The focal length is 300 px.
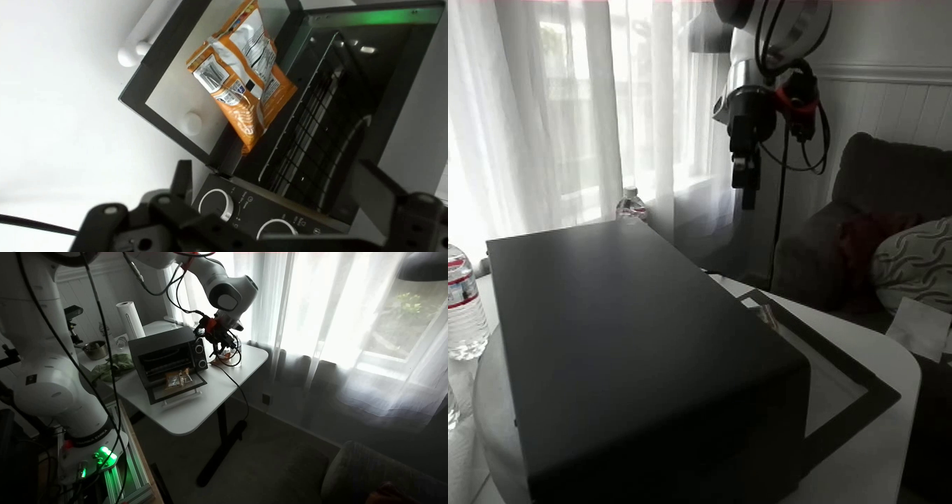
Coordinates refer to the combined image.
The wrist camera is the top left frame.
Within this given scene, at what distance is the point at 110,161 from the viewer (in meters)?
0.331

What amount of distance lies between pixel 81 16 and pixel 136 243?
0.857ft

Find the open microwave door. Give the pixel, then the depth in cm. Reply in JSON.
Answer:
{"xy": [171, 96], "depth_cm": 31.1}

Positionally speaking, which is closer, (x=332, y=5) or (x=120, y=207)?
(x=120, y=207)

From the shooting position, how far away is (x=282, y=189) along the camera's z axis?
1.546ft

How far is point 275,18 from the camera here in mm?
422

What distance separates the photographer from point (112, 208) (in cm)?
10.5

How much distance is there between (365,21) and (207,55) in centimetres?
23.4

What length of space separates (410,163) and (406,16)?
17.9cm

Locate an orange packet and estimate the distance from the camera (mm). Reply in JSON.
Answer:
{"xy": [235, 76], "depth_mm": 327}

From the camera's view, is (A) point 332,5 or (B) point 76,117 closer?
(B) point 76,117

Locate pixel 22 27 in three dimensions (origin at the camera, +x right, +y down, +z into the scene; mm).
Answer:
(-181, -88, 266)

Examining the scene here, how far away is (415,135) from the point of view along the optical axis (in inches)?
13.65

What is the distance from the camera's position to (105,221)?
99 millimetres

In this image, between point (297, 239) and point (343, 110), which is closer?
point (297, 239)

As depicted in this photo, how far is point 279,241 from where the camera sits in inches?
3.71

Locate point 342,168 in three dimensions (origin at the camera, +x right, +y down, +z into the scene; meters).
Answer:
(0.218, 0.078, 0.554)

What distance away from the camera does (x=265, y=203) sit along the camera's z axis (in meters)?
0.332

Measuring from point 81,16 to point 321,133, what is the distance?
397 millimetres
